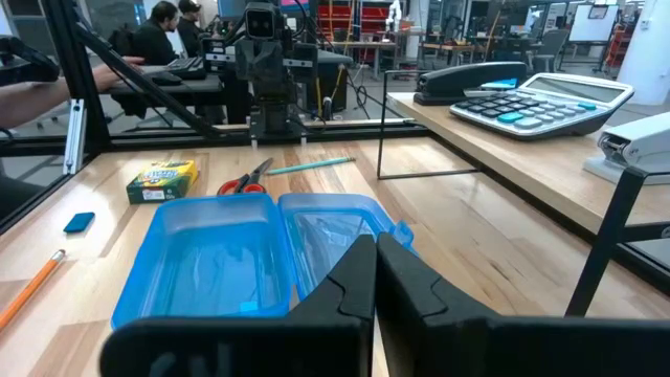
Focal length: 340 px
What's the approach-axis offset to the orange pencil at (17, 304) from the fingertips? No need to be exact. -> about 16 cm
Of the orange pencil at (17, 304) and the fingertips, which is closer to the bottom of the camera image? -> the orange pencil at (17, 304)
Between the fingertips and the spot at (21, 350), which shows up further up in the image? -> the fingertips
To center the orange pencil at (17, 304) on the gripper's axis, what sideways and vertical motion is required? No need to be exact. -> left: 31 cm, then down: 15 cm
